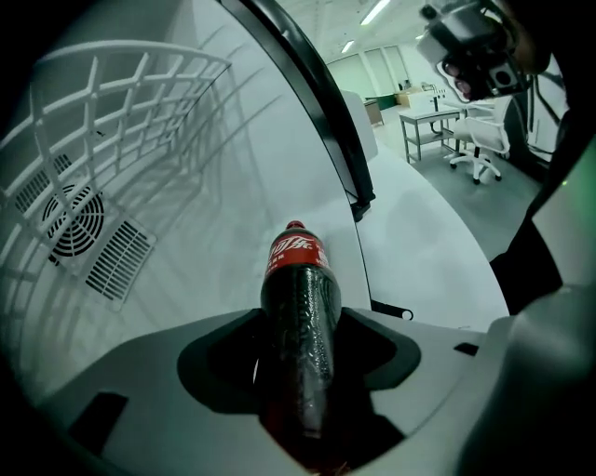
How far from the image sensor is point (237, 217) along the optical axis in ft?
0.86

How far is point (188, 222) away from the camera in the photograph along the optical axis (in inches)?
7.30

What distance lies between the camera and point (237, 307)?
21.9 cm

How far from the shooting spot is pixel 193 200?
198 mm

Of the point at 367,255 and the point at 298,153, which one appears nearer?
the point at 298,153

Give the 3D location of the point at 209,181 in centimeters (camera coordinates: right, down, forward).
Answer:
(-16.0, -10.1, 21.1)

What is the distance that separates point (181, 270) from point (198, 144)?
0.19m

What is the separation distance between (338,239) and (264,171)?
0.15 metres

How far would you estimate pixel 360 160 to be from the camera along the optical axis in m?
0.20

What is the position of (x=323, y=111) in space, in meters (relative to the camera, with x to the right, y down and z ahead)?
(0.031, -0.170, 0.146)

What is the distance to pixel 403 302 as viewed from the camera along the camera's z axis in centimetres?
16.3

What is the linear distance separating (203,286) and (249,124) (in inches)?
9.41

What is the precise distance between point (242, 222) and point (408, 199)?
344mm

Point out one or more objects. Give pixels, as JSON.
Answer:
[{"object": "round fan vent", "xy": [70, 223]}, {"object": "white wire shelf", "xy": [112, 102]}, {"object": "dark bottle", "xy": [298, 279]}]

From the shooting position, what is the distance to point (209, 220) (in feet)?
0.71

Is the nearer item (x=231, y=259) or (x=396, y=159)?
(x=231, y=259)

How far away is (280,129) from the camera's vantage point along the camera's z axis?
0.505 ft
